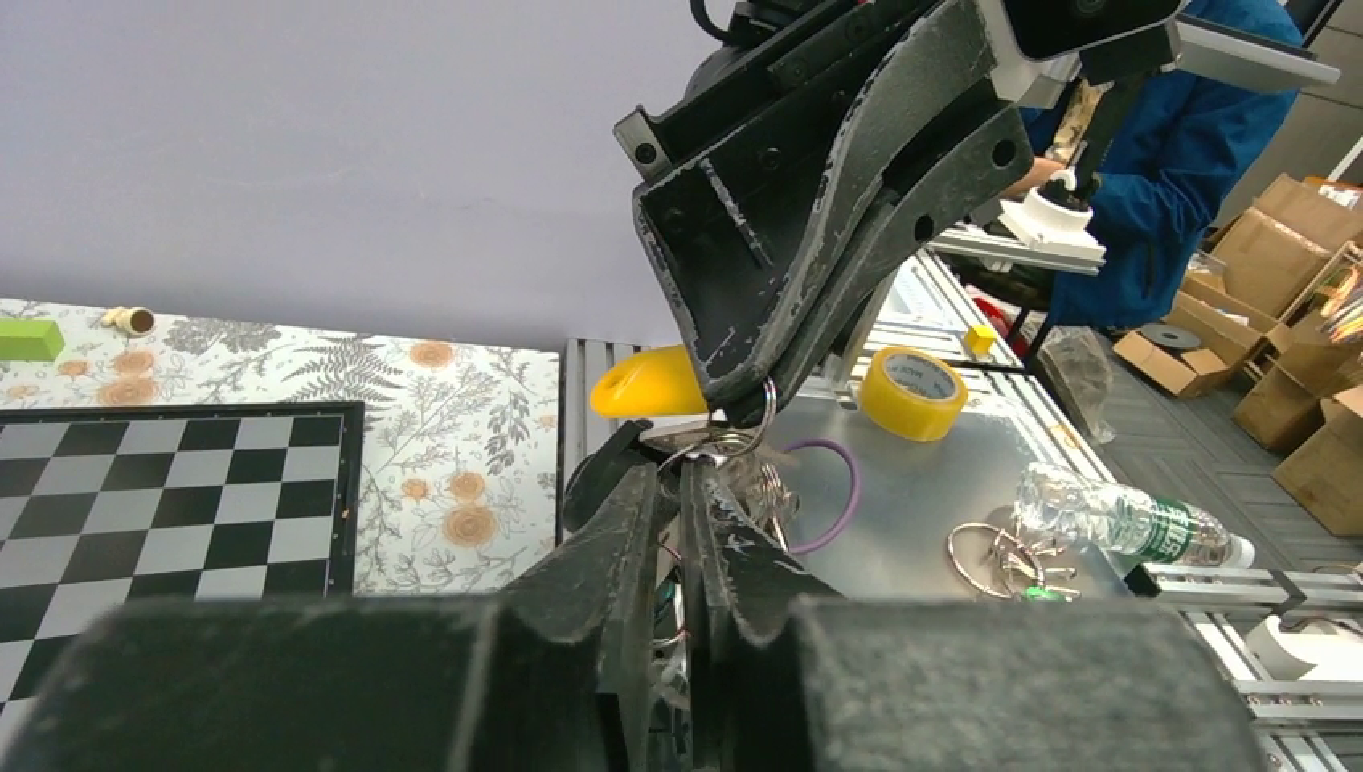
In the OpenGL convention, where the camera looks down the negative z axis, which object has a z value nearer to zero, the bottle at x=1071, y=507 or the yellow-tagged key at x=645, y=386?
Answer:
the yellow-tagged key
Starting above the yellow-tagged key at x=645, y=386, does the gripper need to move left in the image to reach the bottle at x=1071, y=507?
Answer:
no
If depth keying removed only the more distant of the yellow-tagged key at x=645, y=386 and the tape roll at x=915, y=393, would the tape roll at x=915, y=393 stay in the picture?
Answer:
no
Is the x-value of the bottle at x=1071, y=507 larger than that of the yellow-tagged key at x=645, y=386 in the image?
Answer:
yes
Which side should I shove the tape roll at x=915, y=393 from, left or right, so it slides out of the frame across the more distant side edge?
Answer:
right
